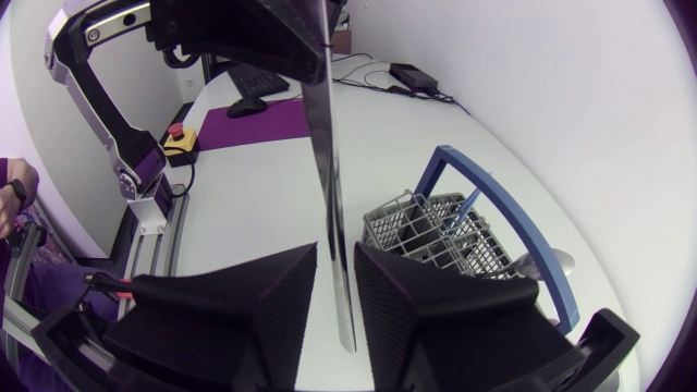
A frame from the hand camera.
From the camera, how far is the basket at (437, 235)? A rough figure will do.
Approximately 25 cm
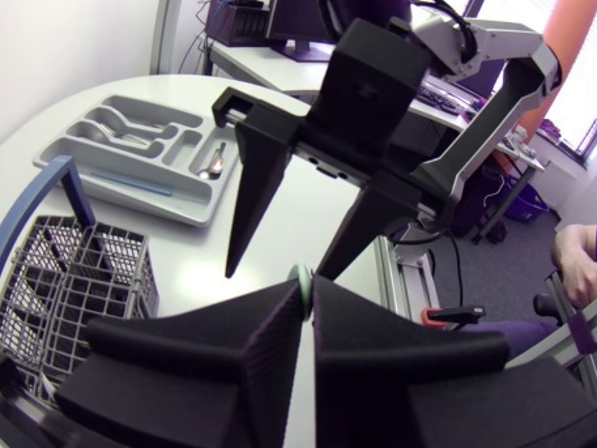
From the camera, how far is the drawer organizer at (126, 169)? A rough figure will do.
Approximately 45 cm
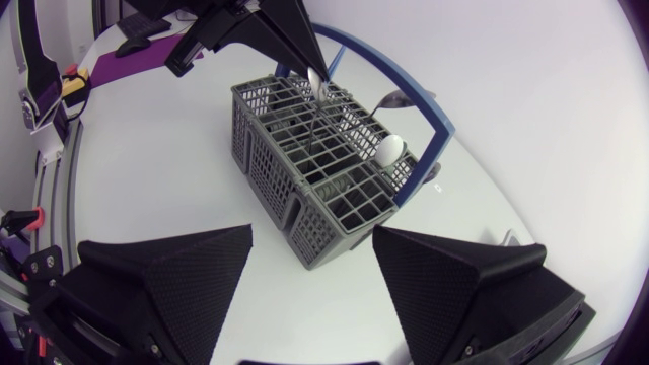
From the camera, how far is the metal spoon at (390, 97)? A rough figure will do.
Approximately 20 cm
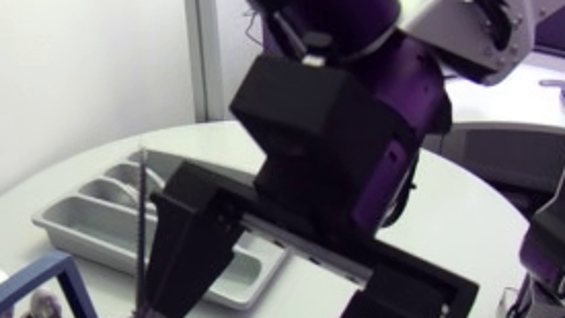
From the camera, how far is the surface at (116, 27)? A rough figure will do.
Approximately 110 cm
